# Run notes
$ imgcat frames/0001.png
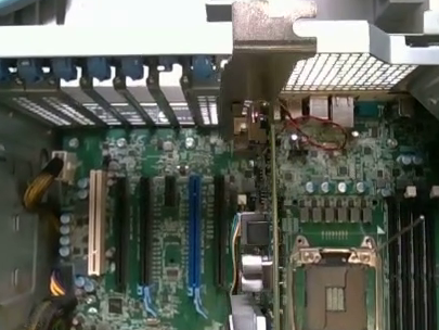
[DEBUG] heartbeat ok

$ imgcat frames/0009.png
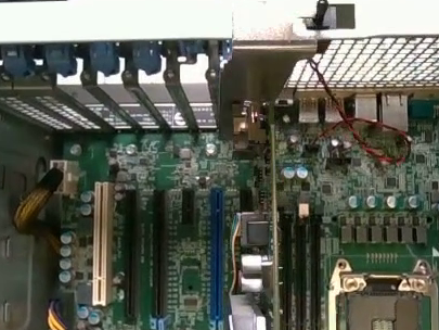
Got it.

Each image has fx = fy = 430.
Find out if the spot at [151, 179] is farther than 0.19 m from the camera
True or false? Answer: true
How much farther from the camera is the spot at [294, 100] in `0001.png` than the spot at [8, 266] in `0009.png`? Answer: 0.097 m
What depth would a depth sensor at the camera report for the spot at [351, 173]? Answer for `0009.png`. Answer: around 0.307 m
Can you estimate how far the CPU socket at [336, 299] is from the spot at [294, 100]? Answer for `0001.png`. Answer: around 0.166 m
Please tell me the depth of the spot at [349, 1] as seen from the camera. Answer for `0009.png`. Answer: around 0.165 m
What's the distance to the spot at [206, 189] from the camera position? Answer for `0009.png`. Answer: around 0.310 m
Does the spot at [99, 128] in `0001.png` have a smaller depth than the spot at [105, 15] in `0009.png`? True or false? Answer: false
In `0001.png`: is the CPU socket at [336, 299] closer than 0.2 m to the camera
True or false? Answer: false
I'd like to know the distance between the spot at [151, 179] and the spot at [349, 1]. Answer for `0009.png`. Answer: around 0.192 m
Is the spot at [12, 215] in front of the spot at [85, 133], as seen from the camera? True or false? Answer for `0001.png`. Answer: true
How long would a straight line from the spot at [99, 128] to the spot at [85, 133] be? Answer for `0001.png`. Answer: around 0.013 m
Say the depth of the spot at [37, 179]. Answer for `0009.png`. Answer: around 0.295 m
